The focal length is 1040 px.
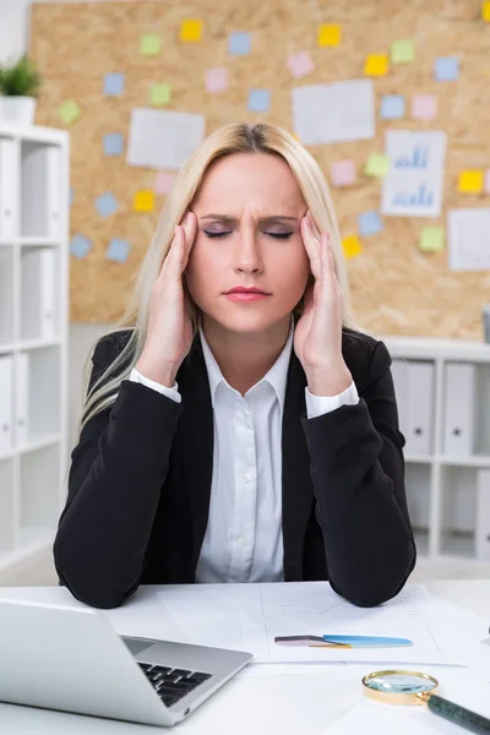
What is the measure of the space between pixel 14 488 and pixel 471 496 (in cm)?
173

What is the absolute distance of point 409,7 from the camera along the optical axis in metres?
3.86

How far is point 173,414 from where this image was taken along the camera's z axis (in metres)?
1.44

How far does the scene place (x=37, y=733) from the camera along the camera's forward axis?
97cm

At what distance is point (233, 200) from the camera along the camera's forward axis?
158cm

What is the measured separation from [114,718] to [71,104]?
3.60 m

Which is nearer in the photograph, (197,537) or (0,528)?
(197,537)

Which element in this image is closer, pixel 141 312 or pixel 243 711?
pixel 243 711

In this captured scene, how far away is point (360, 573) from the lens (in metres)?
1.41

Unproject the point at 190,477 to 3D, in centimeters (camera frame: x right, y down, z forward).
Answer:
(-8, 17, 160)

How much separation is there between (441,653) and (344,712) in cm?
22

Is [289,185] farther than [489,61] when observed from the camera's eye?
No

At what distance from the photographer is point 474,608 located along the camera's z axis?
141cm

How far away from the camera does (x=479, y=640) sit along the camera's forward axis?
126 cm

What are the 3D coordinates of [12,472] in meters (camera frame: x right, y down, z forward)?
(-0.82, 0.37, 3.65)

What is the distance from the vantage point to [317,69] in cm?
397

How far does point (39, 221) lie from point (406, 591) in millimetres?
2720

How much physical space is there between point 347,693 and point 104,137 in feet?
11.3

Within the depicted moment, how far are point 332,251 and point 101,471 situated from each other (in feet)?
1.70

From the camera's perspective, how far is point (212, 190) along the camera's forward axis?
63.2 inches

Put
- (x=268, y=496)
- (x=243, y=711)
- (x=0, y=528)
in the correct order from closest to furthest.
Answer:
1. (x=243, y=711)
2. (x=268, y=496)
3. (x=0, y=528)

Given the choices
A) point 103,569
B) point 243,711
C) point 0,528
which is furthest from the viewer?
point 0,528

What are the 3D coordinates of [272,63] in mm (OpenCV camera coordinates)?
(107, -1179, 4016)
